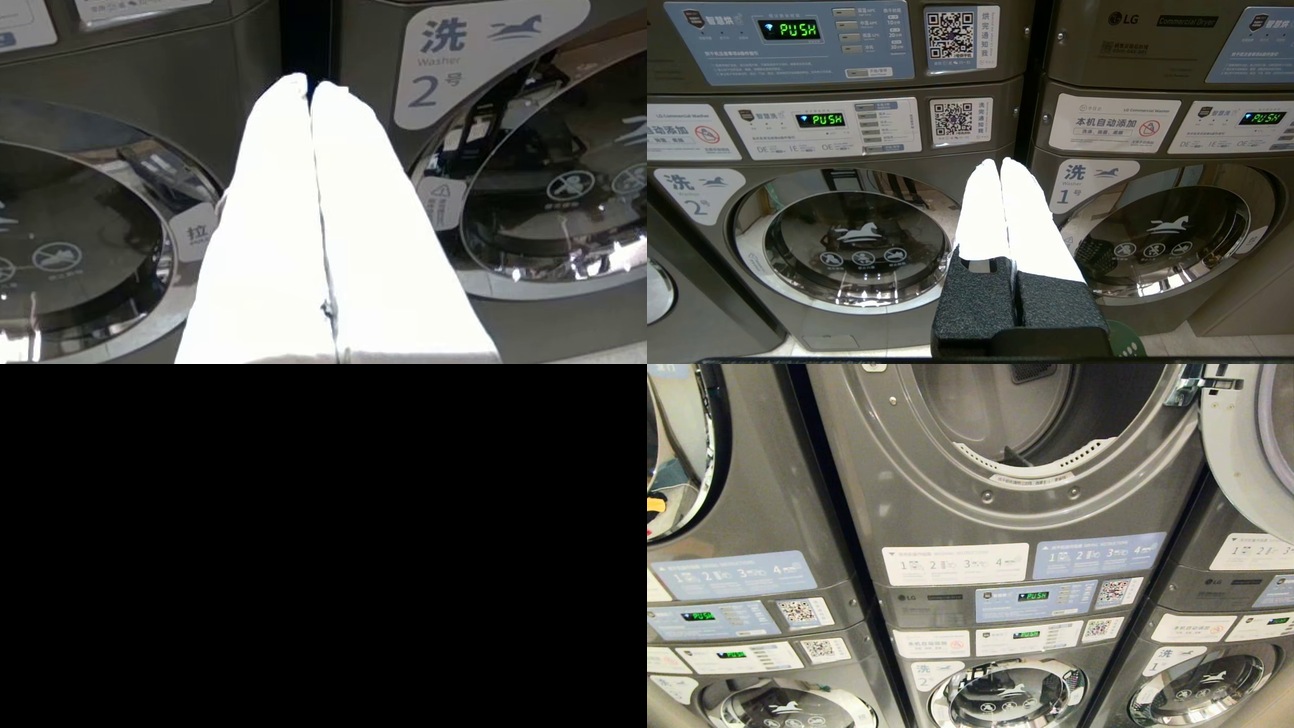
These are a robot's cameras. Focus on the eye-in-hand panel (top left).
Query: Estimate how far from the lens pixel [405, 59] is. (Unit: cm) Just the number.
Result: 62.4
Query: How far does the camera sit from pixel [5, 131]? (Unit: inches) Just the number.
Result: 23.5
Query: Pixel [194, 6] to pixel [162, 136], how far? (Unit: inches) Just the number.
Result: 6.1
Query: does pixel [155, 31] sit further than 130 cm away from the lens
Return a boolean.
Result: False
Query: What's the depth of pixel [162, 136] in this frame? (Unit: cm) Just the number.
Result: 64.6
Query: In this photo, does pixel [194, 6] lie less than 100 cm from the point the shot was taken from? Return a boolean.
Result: True
